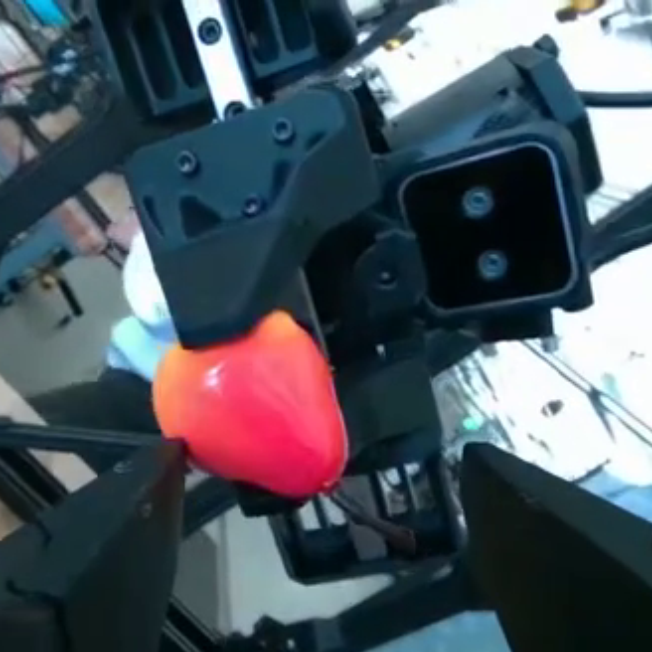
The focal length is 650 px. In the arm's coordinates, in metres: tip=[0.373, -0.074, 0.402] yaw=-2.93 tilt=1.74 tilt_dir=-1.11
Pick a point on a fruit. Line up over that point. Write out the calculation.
Fruit: at (253, 406)
Spot straight below the gripper: (319, 475)
Offset right in the image ≈ -0.017 m
Offset up in the image ≈ -0.003 m
Image right, in the arm's axes = (cos(yaw), sin(yaw)) = (cos(-2.93), sin(-2.93)) = (-0.978, -0.210)
Image up, in the arm's axes = (-sin(yaw), cos(yaw)) = (0.210, -0.978)
Move = offset right × image right + offset up × image up = -0.017 × (-0.978, -0.210) + (-0.003) × (0.210, -0.978) = (0.016, 0.007) m
Goal = tip + move = (0.373, -0.074) + (0.016, 0.007) = (0.389, -0.067) m
Length of the move = √(0.016² + 0.007²) = 0.017 m
Already lined up (within 0.02 m)? 0.017 < 0.02, so yes
